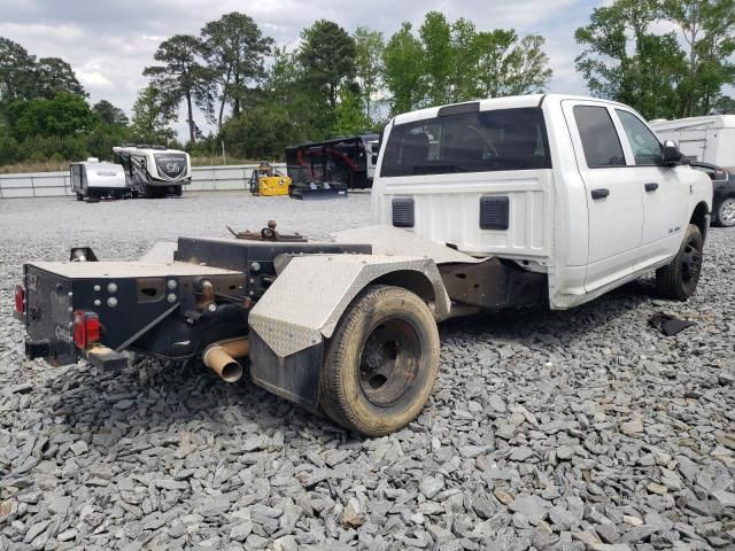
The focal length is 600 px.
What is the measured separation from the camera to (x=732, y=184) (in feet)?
45.5

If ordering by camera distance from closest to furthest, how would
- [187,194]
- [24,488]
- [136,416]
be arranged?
[24,488] < [136,416] < [187,194]

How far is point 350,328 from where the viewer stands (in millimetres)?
3195

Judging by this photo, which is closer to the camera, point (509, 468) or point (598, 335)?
point (509, 468)

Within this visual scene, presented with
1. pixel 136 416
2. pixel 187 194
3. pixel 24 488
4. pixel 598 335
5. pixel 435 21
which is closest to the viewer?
pixel 24 488

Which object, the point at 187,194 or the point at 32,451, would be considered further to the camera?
the point at 187,194

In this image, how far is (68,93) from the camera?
65.7 metres

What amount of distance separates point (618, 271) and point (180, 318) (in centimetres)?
379

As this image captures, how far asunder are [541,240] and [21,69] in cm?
8383

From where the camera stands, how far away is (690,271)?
21.6 feet

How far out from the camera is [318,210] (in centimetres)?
2078

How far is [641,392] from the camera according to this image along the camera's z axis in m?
4.03

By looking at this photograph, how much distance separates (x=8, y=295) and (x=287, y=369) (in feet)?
17.8

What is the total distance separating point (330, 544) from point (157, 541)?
2.41ft

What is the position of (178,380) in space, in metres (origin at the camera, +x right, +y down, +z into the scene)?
(-1.31, 0.73, 4.16)

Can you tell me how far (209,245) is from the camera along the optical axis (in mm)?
3754

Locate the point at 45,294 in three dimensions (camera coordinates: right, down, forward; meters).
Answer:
(-1.74, 0.10, 3.23)

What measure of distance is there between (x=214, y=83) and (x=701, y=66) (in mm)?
46212

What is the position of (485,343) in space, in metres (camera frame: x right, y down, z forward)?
(0.97, 0.56, 4.94)

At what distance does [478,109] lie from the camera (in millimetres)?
4941

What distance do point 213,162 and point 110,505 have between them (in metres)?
43.6

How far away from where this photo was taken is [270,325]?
125 inches
